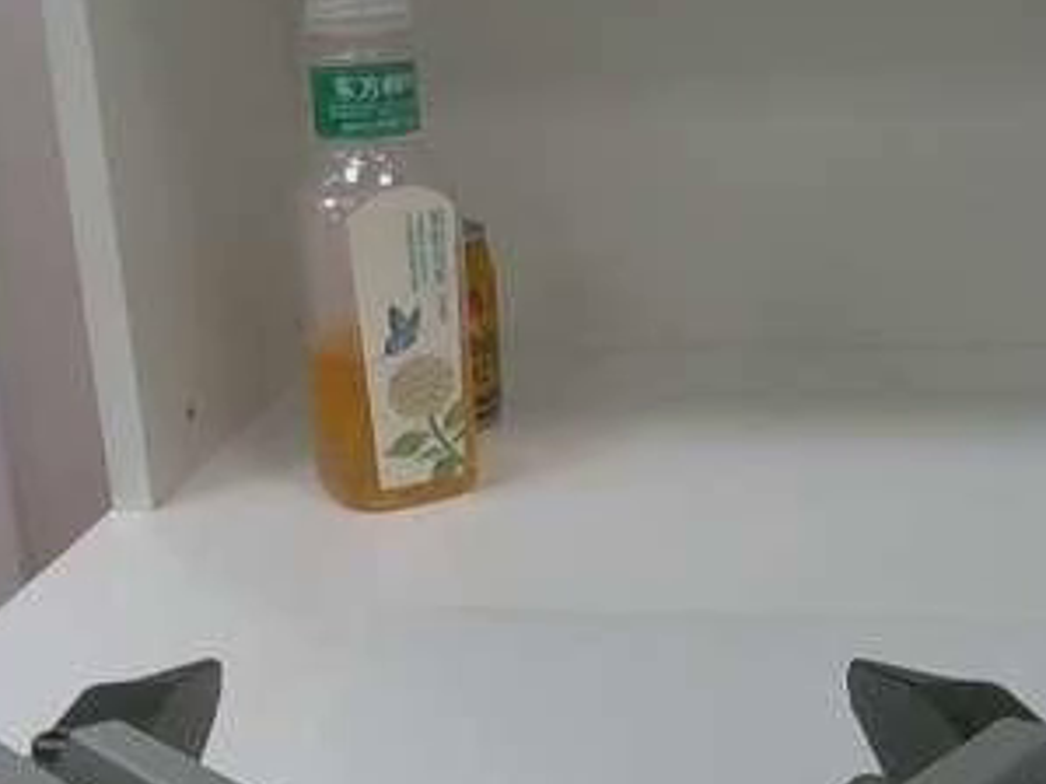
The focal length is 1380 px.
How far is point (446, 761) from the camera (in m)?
0.367
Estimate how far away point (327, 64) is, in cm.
51.5
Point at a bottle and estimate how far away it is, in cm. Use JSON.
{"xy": [386, 344], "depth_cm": 53.1}
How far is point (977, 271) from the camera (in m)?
0.707
